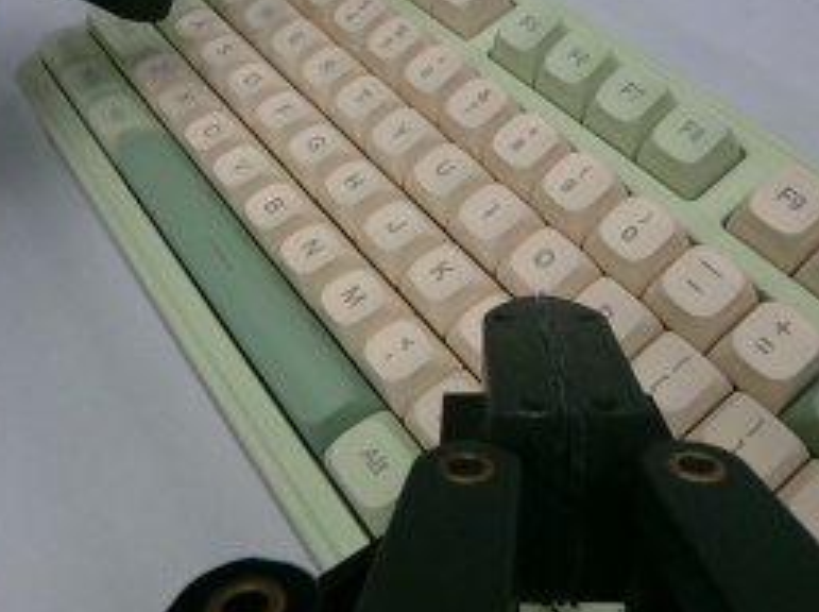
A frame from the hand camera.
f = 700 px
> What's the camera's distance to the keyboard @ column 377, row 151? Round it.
Roughly 0.18 m.
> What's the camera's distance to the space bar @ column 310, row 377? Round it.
Roughly 0.15 m.
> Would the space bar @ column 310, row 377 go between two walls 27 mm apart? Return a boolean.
True
